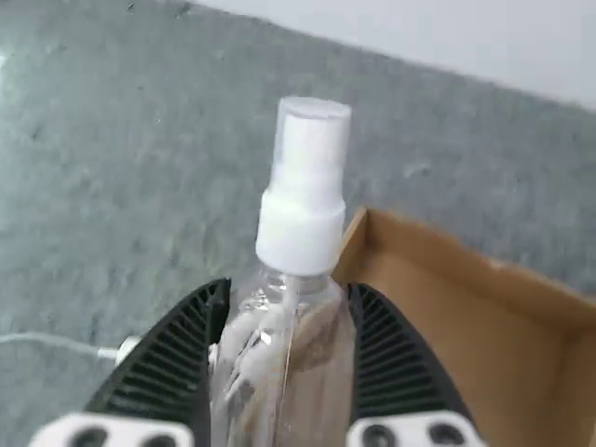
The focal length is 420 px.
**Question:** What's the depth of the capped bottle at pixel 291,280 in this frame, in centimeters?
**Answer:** 12.6 cm

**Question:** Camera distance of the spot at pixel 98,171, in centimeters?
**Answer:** 45.1 cm

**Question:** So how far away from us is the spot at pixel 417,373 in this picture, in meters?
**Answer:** 0.095 m

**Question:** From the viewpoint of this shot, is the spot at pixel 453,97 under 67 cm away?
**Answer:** yep

